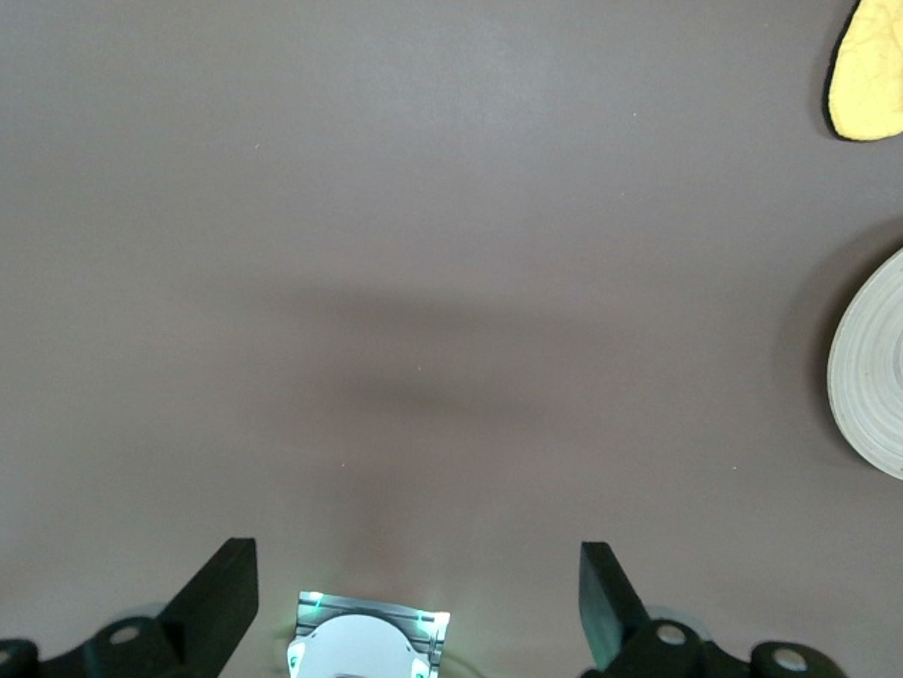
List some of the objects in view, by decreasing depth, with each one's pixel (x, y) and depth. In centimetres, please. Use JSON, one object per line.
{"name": "white round coaster", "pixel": [865, 360], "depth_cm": 57.3}
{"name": "yellow cloth", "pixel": [865, 92], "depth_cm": 49.9}

